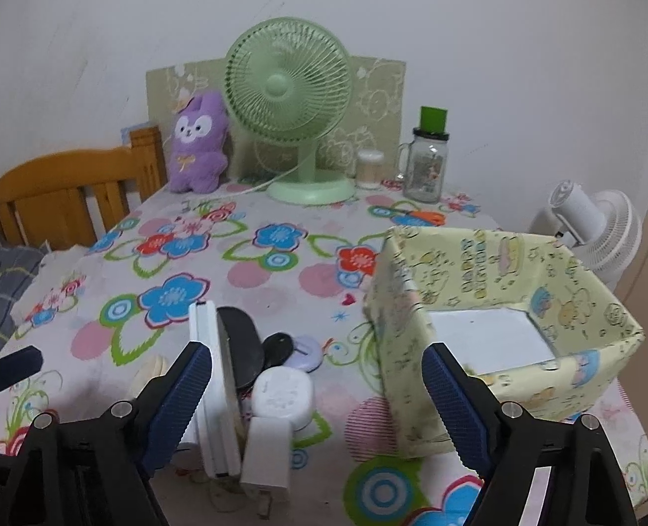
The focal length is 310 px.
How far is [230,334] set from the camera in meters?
0.248

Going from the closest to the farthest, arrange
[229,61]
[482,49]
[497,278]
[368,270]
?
[497,278]
[368,270]
[229,61]
[482,49]

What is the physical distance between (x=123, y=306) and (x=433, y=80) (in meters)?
0.707

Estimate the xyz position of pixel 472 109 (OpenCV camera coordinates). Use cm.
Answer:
(34.7, -35.6, 58.7)

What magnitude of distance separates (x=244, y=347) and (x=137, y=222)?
38.1 cm

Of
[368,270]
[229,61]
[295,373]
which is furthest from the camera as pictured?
[229,61]

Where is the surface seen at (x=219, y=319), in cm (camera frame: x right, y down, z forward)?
(-7.4, 4.0, 20.4)

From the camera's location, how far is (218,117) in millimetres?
551

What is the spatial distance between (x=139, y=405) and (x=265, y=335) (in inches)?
8.09

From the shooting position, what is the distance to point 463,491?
0.480ft

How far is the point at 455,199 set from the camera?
0.599m

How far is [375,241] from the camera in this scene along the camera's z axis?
0.428 m

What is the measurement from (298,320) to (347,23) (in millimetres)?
600

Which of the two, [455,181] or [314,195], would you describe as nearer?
[314,195]

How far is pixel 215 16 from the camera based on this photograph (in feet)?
1.550

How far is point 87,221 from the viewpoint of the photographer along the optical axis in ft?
2.322

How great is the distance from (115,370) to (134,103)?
25.88 inches

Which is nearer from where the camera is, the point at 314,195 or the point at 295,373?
the point at 295,373

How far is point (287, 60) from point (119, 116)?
50.9 centimetres

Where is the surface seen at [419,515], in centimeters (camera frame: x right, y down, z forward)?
(6.1, 15.8, 13.6)

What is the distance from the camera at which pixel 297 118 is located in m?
0.425

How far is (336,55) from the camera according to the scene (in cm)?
36.7

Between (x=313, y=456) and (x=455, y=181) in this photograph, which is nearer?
(x=313, y=456)
